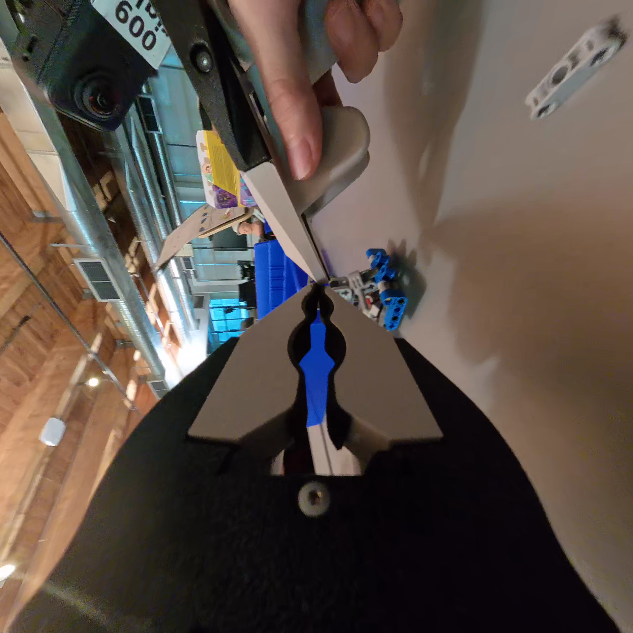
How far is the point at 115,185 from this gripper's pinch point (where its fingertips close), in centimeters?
622.0

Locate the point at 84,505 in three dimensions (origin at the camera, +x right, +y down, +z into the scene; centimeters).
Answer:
(-298.0, 242.9, 341.2)

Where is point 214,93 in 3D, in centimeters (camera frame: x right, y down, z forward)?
(-3.9, -8.4, 10.0)

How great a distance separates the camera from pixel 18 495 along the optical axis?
2.448 meters

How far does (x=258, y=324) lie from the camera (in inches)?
4.06

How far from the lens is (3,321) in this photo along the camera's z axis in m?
2.861

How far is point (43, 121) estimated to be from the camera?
2.452m

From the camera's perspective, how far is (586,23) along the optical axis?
83mm

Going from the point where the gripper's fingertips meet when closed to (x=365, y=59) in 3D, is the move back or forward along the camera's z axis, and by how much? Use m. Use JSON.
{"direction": "back", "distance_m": 0.030}

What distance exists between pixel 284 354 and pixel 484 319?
100mm

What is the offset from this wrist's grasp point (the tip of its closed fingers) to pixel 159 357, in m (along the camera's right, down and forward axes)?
(-2.929, 0.786, 4.799)

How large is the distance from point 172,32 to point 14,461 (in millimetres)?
4141

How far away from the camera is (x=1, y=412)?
2.774 meters

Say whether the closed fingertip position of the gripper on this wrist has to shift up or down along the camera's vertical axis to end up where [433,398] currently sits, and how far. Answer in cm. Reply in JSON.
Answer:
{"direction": "down", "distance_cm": 3.7}

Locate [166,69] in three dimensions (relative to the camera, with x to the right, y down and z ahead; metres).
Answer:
(-2.796, -4.628, 4.967)

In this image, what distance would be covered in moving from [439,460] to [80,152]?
5672mm

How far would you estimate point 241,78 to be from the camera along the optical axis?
111 millimetres

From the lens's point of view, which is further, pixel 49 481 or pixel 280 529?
pixel 49 481

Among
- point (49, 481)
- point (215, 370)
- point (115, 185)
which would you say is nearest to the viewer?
point (215, 370)

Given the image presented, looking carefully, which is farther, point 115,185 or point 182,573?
point 115,185

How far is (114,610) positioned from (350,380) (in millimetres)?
62

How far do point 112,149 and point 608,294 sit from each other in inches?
242.60

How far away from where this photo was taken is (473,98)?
0.414 ft

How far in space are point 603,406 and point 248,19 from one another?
0.587 feet

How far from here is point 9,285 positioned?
2549mm

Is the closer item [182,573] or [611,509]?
[182,573]

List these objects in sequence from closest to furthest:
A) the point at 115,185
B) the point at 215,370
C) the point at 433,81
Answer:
the point at 215,370, the point at 433,81, the point at 115,185
